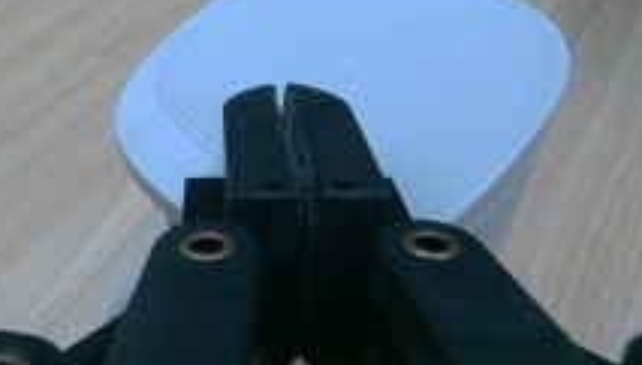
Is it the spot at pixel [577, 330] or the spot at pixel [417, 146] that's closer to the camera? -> the spot at pixel [417, 146]
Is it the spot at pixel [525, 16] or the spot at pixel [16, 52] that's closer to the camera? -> the spot at pixel [525, 16]
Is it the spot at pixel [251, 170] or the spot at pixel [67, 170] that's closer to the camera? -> the spot at pixel [251, 170]
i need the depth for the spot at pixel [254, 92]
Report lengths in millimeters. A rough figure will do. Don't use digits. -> one hundred eighteen millimetres
